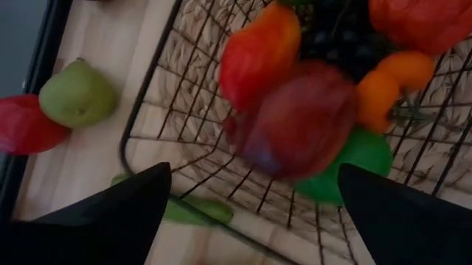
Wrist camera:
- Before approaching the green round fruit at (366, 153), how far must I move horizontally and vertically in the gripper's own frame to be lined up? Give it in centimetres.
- 9.6 centimetres right, 2.7 centimetres down
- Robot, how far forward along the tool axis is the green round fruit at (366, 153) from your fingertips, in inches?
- 3.3 inches
